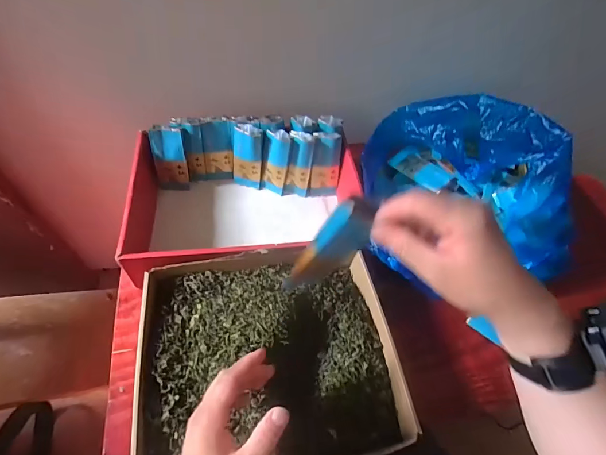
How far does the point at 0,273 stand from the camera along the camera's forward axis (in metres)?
1.585

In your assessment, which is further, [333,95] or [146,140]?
[333,95]

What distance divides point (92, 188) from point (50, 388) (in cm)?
62.4

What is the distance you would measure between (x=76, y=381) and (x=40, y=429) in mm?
633

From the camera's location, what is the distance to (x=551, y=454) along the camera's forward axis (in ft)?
1.069

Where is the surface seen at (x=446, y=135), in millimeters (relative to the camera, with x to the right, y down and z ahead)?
(269, -172, 650)

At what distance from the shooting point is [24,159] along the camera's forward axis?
2.795 feet

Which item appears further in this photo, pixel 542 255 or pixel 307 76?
pixel 307 76

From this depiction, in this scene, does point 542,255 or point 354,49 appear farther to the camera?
point 354,49

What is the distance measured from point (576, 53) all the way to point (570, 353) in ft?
4.383

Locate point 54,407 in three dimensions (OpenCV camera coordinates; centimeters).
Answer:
(-41.3, 29.9, 57.6)

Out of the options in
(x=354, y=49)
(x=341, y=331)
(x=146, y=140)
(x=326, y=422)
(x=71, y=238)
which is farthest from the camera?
(x=354, y=49)

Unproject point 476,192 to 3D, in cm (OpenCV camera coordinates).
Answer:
(33.0, -6.6, 66.1)

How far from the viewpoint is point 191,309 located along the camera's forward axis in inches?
19.53

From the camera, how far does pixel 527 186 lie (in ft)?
1.792

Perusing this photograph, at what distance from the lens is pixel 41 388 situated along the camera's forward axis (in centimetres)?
103.6

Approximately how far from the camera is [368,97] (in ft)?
3.765

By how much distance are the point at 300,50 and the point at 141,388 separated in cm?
112.6

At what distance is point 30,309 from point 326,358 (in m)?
1.213

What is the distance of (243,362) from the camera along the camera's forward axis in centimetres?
34.5

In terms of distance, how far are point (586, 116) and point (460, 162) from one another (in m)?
0.926

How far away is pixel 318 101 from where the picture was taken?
1226 millimetres

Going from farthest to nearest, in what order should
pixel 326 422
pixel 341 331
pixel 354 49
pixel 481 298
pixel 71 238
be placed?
pixel 354 49 > pixel 71 238 > pixel 341 331 > pixel 326 422 > pixel 481 298
